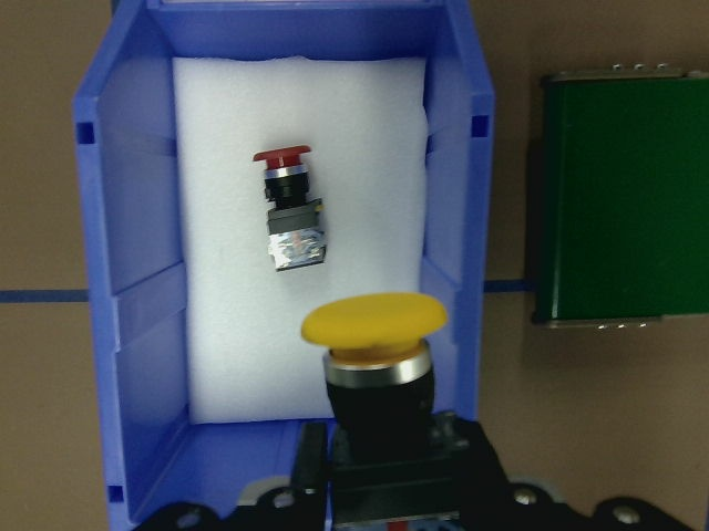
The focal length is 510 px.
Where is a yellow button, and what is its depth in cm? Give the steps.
Position in the image: (382, 321)
Opposite edges: (302, 323), (444, 323)
Apparent size = 444 − 302 = 142 px
Physical size ≈ 4.0 cm
Depth = focal length × physical size ÷ apparent size = 510 × 4.0 ÷ 142 = 14.4 cm
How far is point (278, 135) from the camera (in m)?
0.352
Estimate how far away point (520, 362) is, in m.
0.419
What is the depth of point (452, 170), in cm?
28.4
